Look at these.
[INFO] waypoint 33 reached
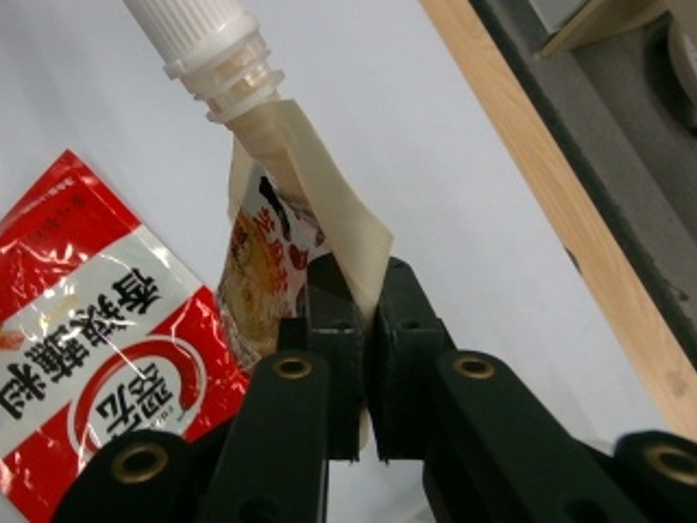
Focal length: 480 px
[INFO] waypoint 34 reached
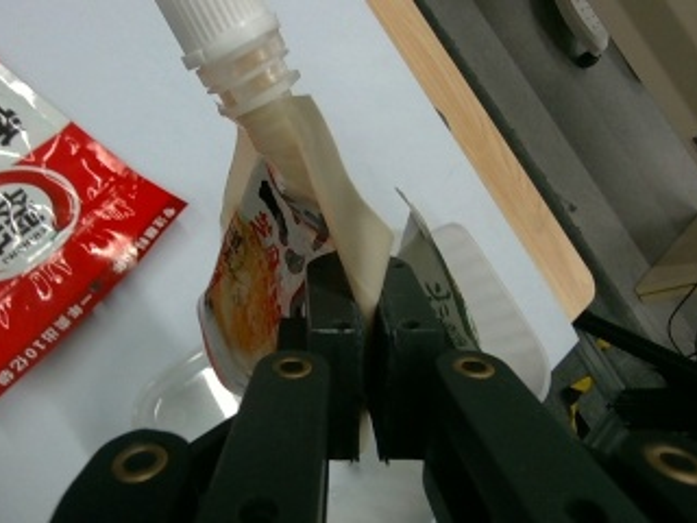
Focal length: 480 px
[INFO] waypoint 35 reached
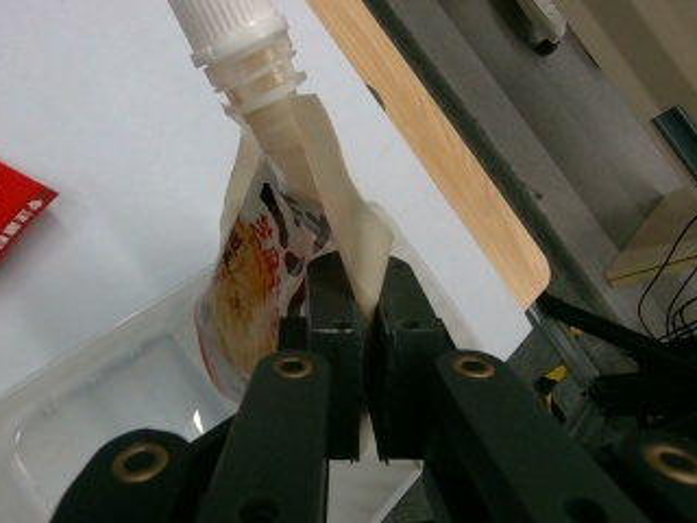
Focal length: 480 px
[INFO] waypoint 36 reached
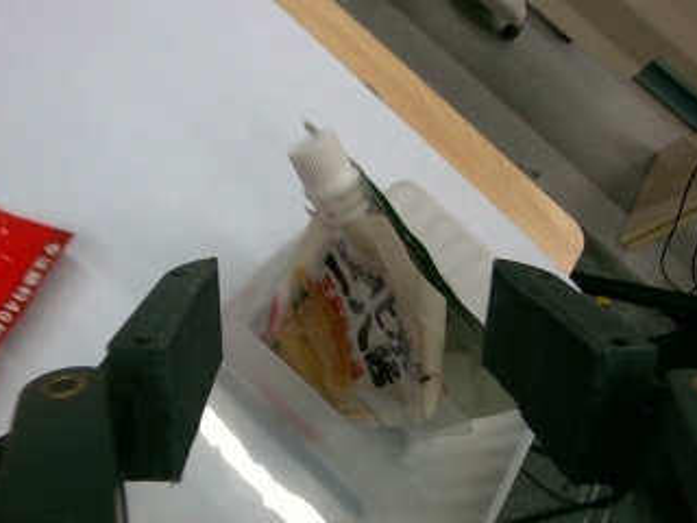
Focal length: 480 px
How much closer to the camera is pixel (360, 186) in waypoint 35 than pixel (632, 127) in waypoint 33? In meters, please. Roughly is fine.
1.15 m
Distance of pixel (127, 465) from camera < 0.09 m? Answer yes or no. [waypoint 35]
yes
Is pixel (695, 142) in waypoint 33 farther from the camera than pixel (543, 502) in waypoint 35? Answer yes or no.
yes
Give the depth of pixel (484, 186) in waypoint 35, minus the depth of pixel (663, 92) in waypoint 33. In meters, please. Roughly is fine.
-1.15 m
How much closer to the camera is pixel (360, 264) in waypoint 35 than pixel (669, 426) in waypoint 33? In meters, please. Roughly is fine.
0.36 m
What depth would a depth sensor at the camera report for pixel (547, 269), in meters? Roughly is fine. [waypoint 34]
about 0.51 m
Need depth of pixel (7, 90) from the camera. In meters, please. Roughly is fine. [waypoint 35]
about 0.28 m
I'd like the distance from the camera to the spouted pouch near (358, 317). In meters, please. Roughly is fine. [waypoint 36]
about 0.18 m
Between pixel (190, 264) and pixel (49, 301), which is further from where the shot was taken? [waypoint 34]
pixel (190, 264)
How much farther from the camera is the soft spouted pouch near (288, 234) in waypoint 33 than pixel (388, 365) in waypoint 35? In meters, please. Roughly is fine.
0.04 m
